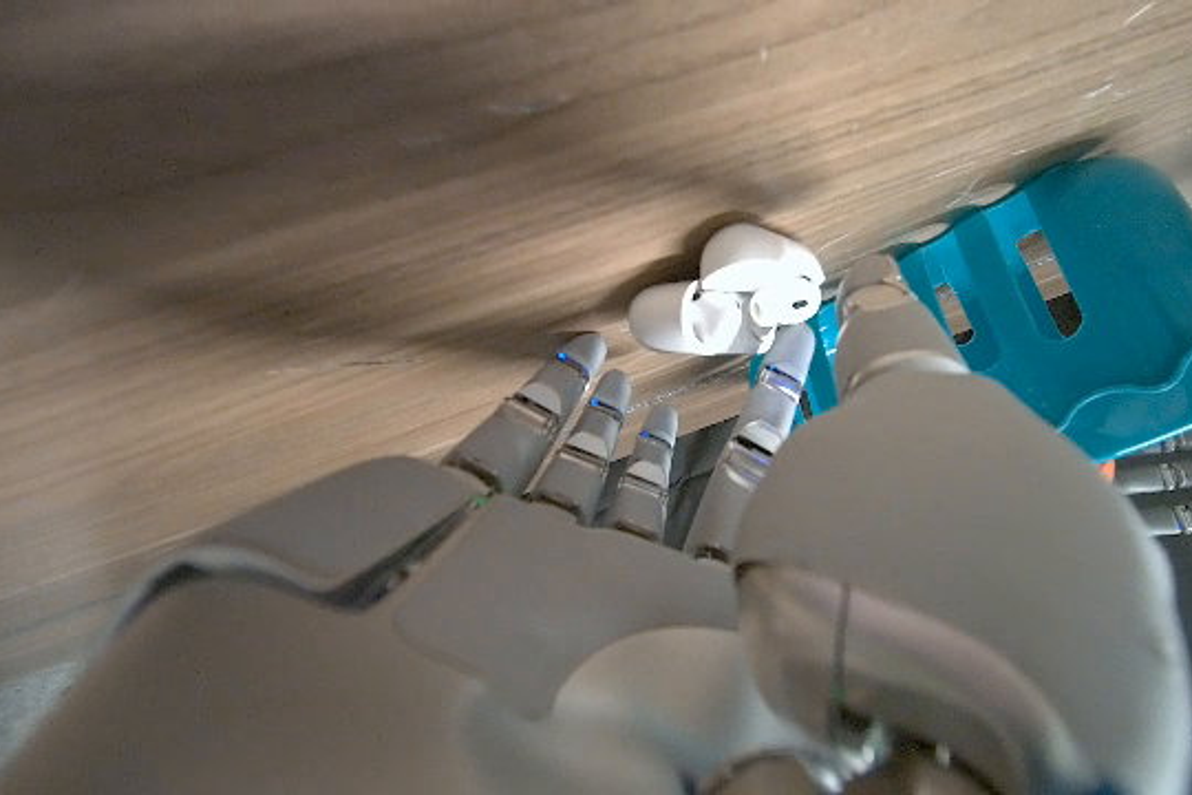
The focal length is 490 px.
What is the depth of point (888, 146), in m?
0.137
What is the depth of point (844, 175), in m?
0.144
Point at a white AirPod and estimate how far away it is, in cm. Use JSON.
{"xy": [758, 274], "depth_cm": 13.7}
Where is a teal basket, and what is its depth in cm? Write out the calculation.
Location: (1131, 365)
Edges: (1051, 168), (1191, 426)
Span in pixels = √((1191 - 1051)² + (426 - 168)²) = 294 px
True span ≈ 9.9 cm
Distance = focal length · true span / span in pixels = 490 · 9.9 / 294 = 16.5 cm
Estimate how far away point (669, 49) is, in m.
0.082
